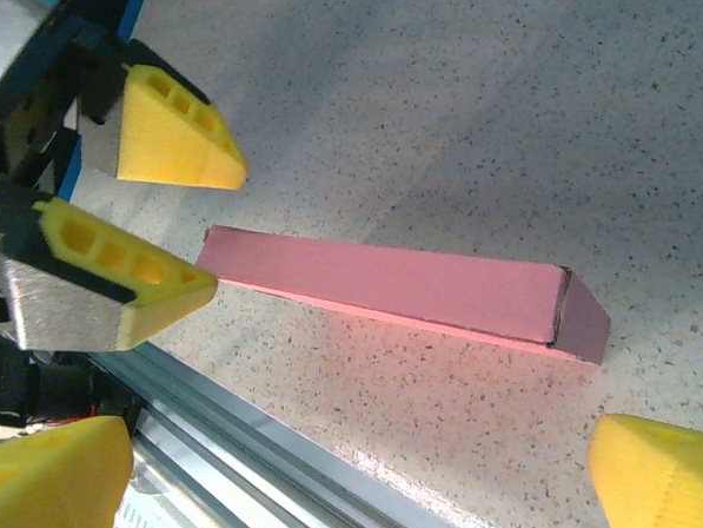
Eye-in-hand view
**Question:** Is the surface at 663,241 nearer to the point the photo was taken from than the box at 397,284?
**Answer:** no

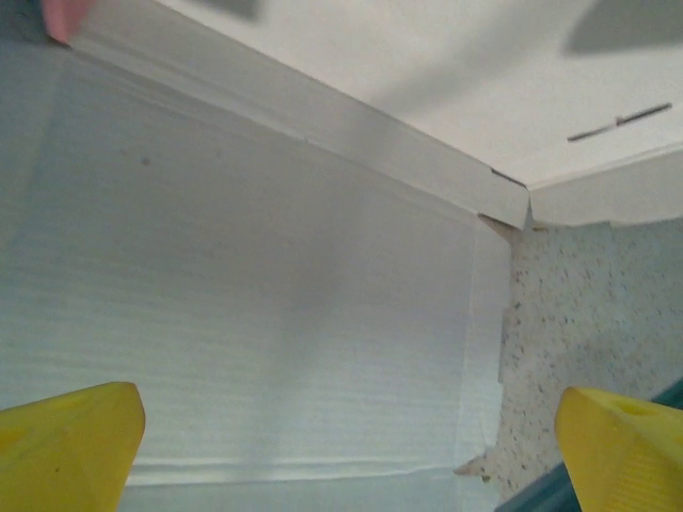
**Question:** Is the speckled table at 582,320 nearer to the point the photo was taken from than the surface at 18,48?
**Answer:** no

